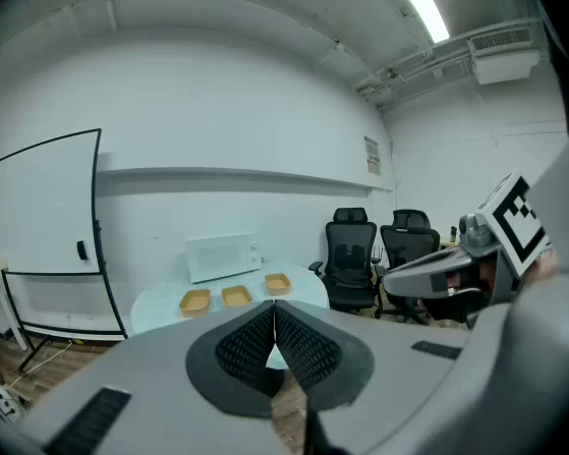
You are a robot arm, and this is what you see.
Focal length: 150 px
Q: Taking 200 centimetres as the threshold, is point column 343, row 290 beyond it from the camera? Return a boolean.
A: False
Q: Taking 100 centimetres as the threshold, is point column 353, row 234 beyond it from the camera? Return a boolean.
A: True
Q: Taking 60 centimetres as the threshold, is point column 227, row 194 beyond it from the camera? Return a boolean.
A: True
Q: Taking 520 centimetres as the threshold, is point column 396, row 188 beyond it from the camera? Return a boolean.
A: False
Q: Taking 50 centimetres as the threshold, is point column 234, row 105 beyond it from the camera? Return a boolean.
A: True
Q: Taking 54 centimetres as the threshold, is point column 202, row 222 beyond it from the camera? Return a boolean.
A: True
